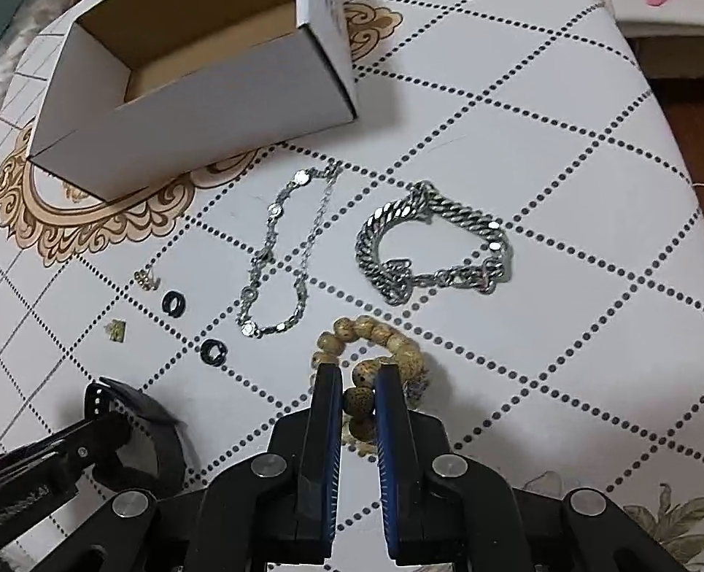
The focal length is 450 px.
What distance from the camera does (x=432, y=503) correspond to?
0.072m

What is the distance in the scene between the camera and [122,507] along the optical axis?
0.197 ft

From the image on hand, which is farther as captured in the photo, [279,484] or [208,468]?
[208,468]

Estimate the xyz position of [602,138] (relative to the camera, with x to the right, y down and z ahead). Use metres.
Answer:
(0.115, -0.066, 0.176)

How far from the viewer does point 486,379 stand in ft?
0.567

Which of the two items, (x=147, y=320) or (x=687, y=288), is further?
(x=147, y=320)

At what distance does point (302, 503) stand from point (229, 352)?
0.491ft

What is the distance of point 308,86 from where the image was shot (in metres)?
0.187

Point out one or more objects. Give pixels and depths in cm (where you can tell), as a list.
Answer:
- thin silver chain (281,252)
- heavy silver chain (434,241)
- wooden bead bracelet (374,334)
- open white cardboard box (197,99): 18.4 cm

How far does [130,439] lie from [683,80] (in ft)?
2.898

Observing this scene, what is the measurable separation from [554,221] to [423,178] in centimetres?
6.2

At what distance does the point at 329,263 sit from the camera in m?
0.205

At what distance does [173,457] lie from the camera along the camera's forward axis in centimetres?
19.7

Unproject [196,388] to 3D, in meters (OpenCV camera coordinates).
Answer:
(-0.078, 0.052, 0.212)

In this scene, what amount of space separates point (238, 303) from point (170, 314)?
0.041 m

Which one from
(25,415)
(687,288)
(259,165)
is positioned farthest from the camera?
(25,415)

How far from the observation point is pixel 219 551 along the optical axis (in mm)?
54

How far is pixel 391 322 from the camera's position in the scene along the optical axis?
19.0 centimetres
